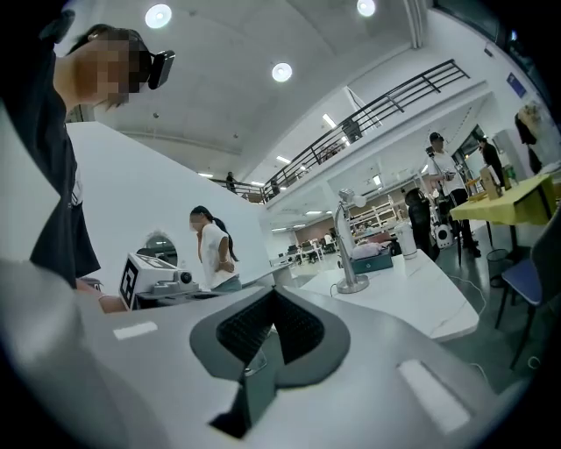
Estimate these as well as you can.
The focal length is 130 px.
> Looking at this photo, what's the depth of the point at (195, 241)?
1.7 m.
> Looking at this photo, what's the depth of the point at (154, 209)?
1.4 m.
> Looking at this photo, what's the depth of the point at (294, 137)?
4.8 m.
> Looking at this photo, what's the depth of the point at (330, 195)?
3.3 m.
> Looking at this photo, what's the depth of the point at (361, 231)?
3.0 m.
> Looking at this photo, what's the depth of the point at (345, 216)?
3.1 m.
